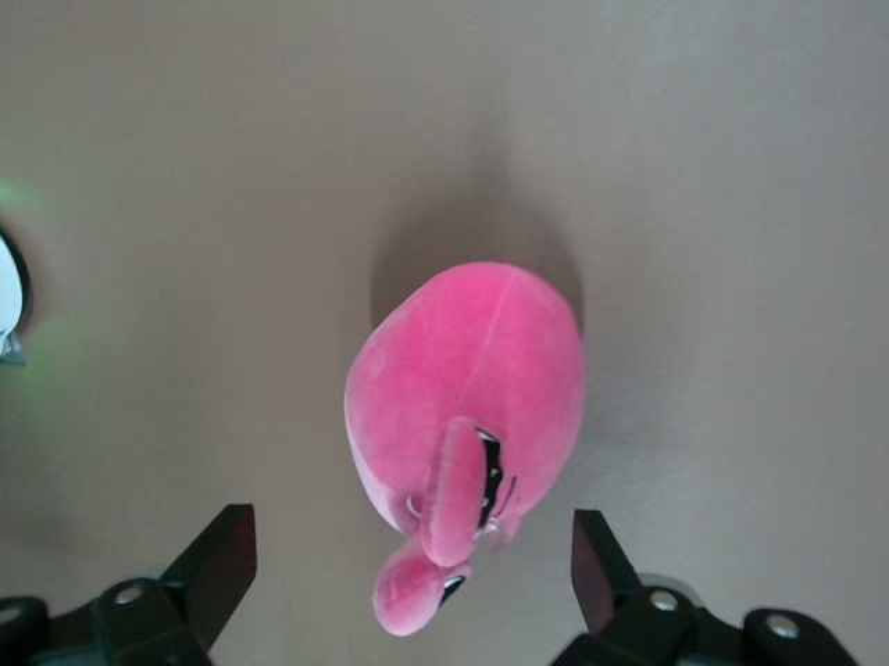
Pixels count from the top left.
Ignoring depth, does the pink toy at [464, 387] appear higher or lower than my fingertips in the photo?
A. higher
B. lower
A
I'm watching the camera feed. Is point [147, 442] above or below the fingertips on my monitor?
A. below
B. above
B
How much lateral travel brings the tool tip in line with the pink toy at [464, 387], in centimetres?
Right 1.8 cm
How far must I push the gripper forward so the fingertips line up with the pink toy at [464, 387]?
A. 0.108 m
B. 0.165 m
A
